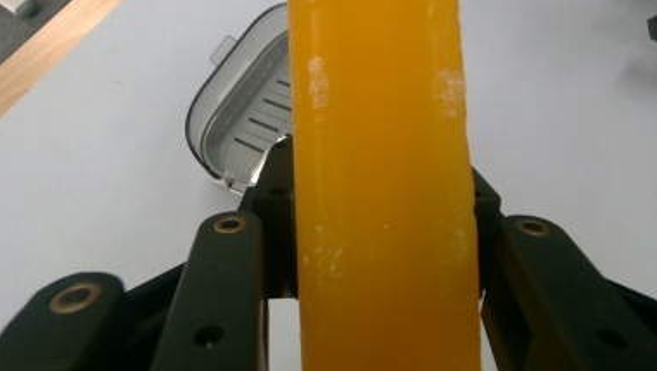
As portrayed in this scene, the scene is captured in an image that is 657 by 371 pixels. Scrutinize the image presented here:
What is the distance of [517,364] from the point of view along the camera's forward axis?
2.70 inches

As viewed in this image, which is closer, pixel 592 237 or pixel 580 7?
pixel 592 237

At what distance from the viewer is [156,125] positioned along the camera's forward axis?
10.99 inches

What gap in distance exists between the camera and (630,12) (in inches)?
11.25

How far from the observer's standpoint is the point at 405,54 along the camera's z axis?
74 millimetres

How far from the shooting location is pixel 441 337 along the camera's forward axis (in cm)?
7.2

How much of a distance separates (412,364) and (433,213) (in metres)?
0.029

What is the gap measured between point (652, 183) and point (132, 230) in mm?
351

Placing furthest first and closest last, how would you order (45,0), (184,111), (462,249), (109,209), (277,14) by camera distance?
(45,0) > (184,111) > (109,209) > (277,14) > (462,249)

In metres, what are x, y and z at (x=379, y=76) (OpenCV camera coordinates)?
(0.010, -0.022, 0.074)

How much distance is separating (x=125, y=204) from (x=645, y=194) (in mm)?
352

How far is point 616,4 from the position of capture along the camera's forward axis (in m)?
0.289

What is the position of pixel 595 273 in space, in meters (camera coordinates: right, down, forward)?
(0.046, 0.015, 0.063)

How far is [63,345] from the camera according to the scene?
5.1 cm

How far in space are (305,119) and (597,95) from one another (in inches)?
11.10

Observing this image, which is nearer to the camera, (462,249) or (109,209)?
(462,249)

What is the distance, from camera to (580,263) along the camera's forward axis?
0.215 feet

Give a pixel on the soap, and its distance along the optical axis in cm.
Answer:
(379, 178), 7.3 cm

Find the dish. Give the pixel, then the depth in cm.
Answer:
(241, 130), 24.2 cm
